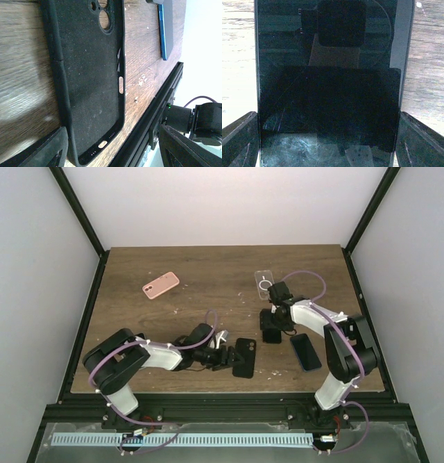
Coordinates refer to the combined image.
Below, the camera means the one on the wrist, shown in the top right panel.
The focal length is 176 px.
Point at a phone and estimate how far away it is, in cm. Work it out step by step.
Location: (332, 63)
Edge pixels: (257, 69), (405, 69)
Size in pixels = 405 − 257 = 148 px
Physical size ≈ 7.2 cm
Depth = focal length × physical size ÷ size in pixels = 176 × 7.2 ÷ 148 = 8.6 cm
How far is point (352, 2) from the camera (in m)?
0.08
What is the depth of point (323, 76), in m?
0.08
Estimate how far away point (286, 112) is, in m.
0.09
